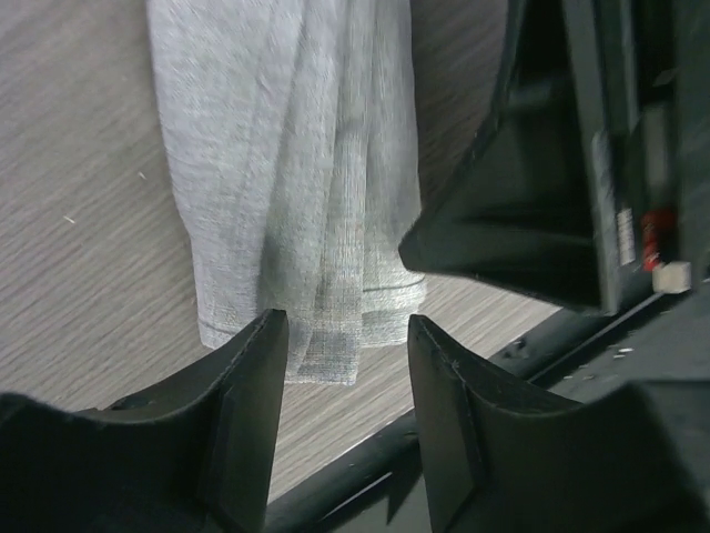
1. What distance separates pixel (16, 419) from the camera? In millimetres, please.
Approx. 35 mm.
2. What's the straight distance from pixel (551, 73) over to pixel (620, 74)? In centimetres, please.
Approx. 1.9 cm.
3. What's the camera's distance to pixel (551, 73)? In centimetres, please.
Approx. 10.2 cm.
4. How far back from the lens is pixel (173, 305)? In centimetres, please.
Approx. 19.4 cm.
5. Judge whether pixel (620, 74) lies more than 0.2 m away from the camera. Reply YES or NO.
NO.
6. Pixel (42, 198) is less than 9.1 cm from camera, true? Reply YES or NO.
NO.
